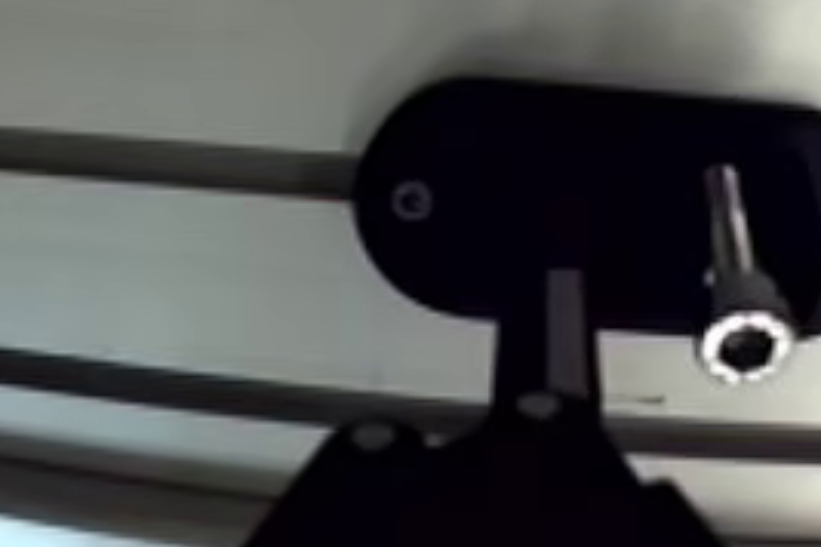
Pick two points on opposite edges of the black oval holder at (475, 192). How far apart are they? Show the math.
True span: about 4.3 cm
Opposite edges: (618, 327), (638, 95)
Span in pixels = sqrt((638 - 618)^2 + (327 - 95)^2) = 233 px
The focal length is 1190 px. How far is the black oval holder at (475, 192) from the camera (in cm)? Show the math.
Distance from the camera = focal length * true span / span in pixels = 1190 * 4.3 / 233 = 22.0 cm
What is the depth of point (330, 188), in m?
0.231
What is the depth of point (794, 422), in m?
0.241
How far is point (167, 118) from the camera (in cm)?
22.3
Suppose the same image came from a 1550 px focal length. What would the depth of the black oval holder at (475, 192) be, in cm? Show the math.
Distance from the camera = focal length * true span / span in pixels = 1550 * 4.3 / 233 = 28.6 cm
